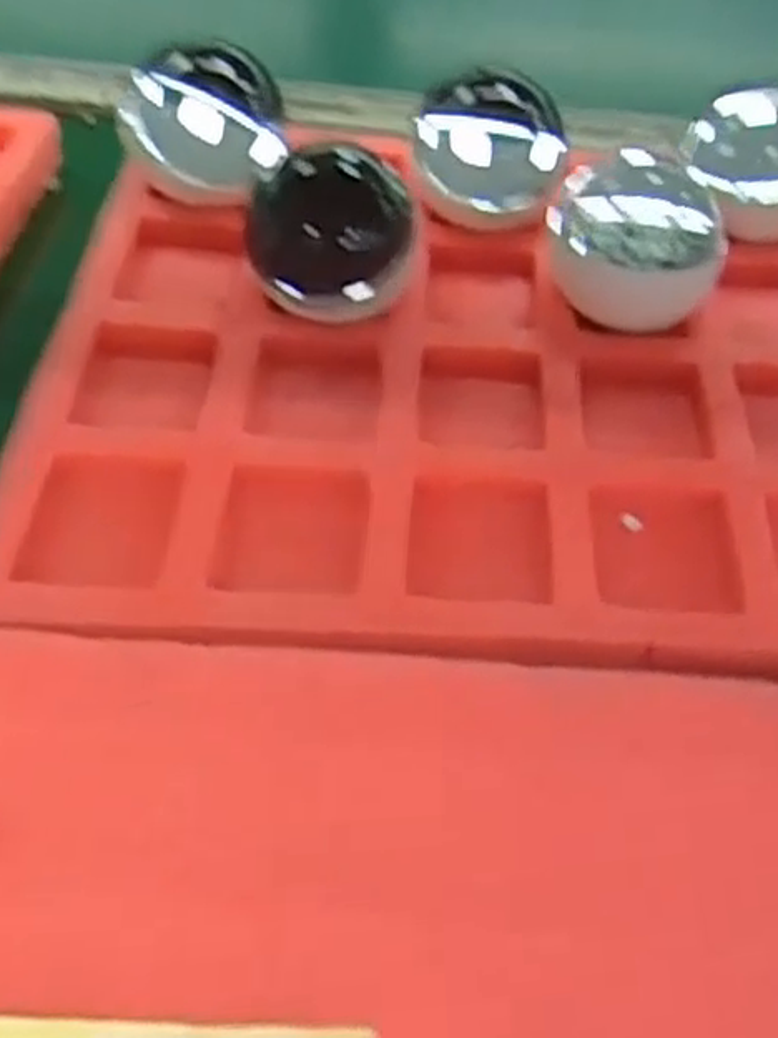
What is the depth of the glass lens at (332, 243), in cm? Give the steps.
Edges: (332, 141), (332, 324)
Physical size: about 8.0 cm
Size in the image = 324 - 141 = 183 px
Focal length: about 1120 px
Depth = focal length * physical size / size in the image = 1120 * 8.0 / 183 = 49.0 cm
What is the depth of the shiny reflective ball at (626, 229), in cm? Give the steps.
Edges: (637, 147), (637, 334)
Physical size: about 8.2 cm
Size in the image = 334 - 147 = 187 px
Depth = focal length * physical size / size in the image = 1120 * 8.2 / 187 = 49.1 cm
